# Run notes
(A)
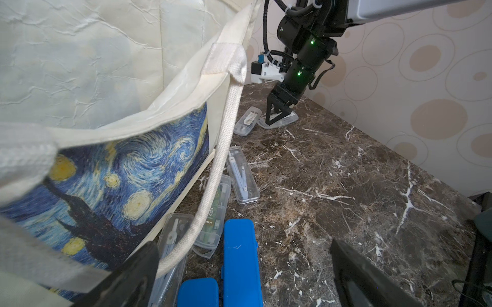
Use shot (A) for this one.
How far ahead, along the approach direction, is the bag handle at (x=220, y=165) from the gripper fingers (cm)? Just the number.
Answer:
10.9
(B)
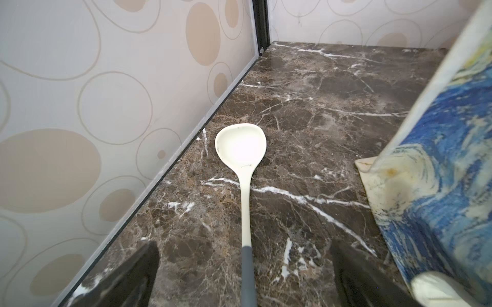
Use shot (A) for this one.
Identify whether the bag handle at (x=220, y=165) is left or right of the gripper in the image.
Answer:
left
